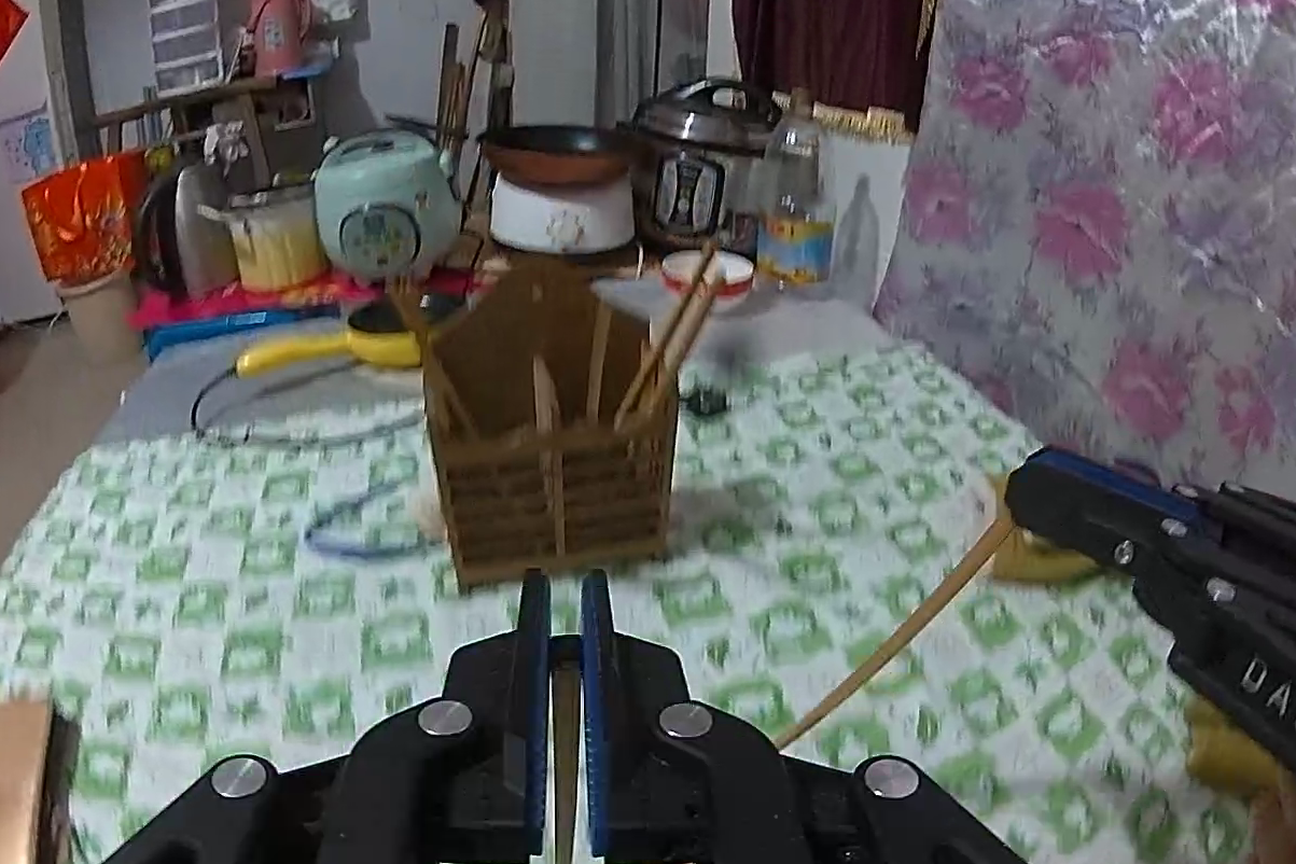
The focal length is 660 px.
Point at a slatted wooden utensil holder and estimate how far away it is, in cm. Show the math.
Pixel: (558, 499)
Opposite edges: (529, 260), (576, 568)
Size in pixels = sqrt((576 - 529)^2 + (568 - 260)^2) = 312 px
Real size: about 19.9 cm
Distance = focal length * real size / size in pixels = 660 * 19.9 / 312 = 42.1 cm
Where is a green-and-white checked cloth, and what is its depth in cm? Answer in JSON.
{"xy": [833, 467], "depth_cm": 52.5}
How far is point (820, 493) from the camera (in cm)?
49.4
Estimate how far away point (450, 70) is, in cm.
215.1
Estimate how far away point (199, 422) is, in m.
0.628
